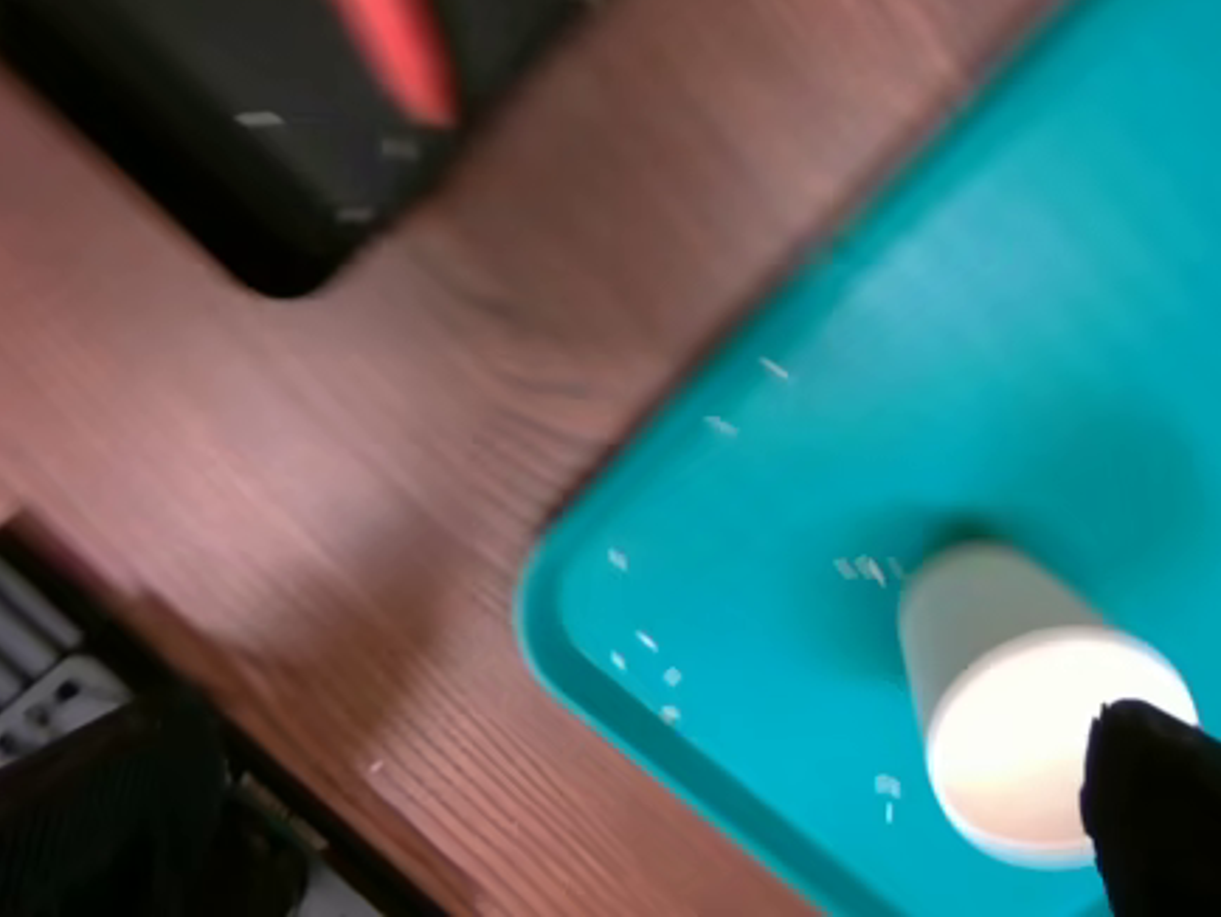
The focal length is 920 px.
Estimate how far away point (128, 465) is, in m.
0.334
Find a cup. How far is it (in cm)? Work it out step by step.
Location: (1019, 662)
Endpoints: (939, 800), (1084, 606)
Span in pixels = √((1084 - 939)² + (800 - 606)²) = 242 px
Physical span ≈ 7.3 cm
Distance from the camera = focal length · physical span / span in pixels = 920 · 7.3 / 242 = 27.8 cm
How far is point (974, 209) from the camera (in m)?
0.302
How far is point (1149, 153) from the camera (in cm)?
29.7
